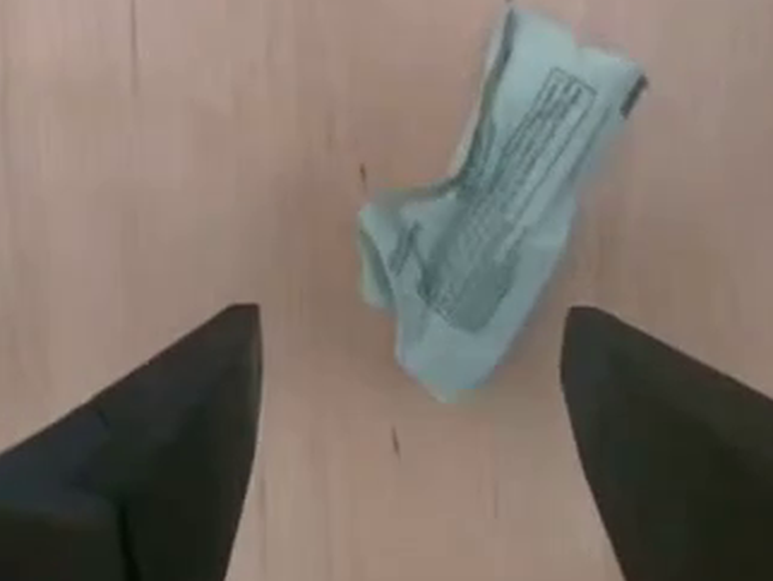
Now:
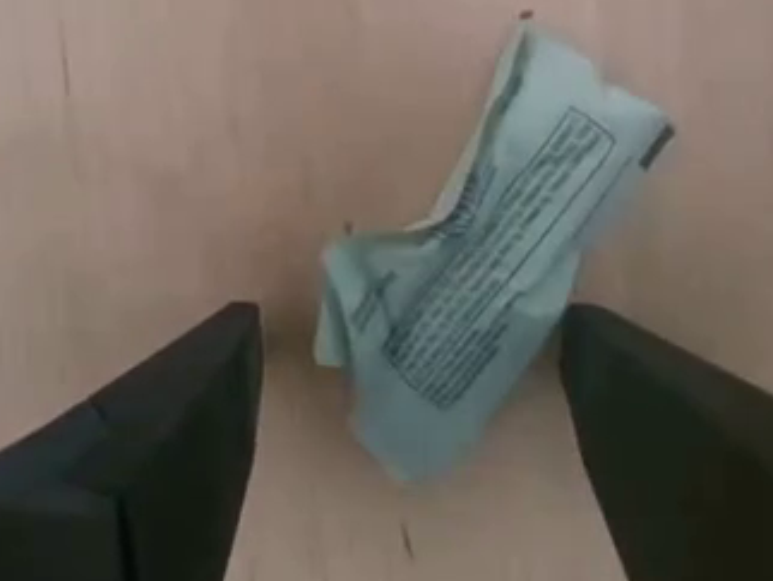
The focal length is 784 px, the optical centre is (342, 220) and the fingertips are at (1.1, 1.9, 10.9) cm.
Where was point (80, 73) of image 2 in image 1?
[146, 30]
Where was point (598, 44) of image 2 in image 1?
[582, 20]
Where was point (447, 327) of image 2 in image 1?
[470, 264]
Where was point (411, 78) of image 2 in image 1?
[425, 48]
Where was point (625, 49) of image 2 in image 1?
[608, 26]
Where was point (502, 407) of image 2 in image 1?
[522, 329]
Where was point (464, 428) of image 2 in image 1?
[491, 349]
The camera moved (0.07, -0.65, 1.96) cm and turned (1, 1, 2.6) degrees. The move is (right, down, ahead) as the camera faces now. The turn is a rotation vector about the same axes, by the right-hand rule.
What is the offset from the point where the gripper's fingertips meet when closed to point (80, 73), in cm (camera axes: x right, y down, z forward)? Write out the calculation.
Match in image 1: (146, 30)
Lens distortion: small
Without the rotation = (146, 30) rotated by (-1, -1, -2.6) degrees = (124, 53)
Disparity in x = 124 - 80 = 44 px
Pixels from centre = 124 - 342 = -218 px
Depth = (focal length * move right - pixels from centre * move ahead) / disparity = (784 * 0.07 - (-218) * 1.96) / 44 = (54.88 - (-427.28)) / 44 = 482.16 / 44 = 11.0 cm
Right of the camera = (x - centre x) * depth / focal length = (80 - 342) * 11.0 / 784 = -3.7 cm
Down from the camera = (y - centre y) * depth / focal length = (73 - 220) * 11.0 / 784 = -2.1 cm
Offset = (right, down, depth) - fingertips = (-3.7, -2.1, 11.0) - (1.1, 1.9, 10.9) = (-4.8, -4.0, 0.1) cm
Is that point where the fingertips would close? no
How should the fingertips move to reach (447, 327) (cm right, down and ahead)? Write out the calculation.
Match in image 1: (470, 264)
Lens distortion: small
Without the rotation = (470, 264) rotated by (-1, -1, -2.6) degrees = (458, 272)
Disparity in y = 272 - 327 = -55 px
Pixels from centre = 272 - 220 = 52 px
Depth = (focal length * move down - pixels from centre * move ahead) / disparity = (784 * (-0.65) - 52 * 1.96) / (-55) = (-509.6 - 101.92) / (-55) = -611.52 / (-55) = 11.1 cm
Right of the camera = (x - centre x) * depth / focal length = (447 - 342) * 11.1 / 784 = 1.5 cm
Down from the camera = (y - centre y) * depth / focal length = (327 - 220) * 11.1 / 784 = 1.5 cm
Offset = (right, down, depth) - fingertips = (1.5, 1.5, 11.1) - (1.1, 1.9, 10.9) = (0.4, -0.4, 0.2) cm
Is that point where the fingertips would close? yes
